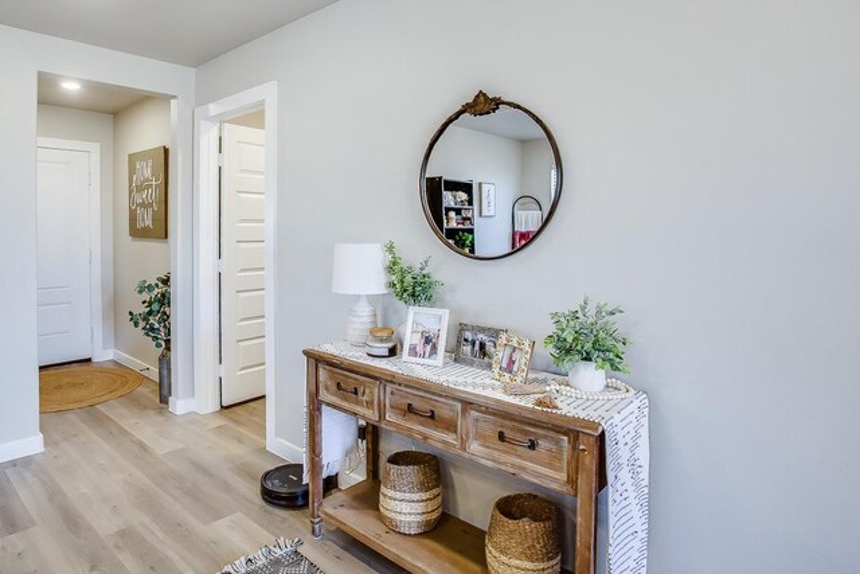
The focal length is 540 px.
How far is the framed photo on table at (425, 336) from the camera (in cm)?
214.4
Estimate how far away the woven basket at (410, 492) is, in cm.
215.8
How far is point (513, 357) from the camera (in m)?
1.886
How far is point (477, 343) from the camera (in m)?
2.074
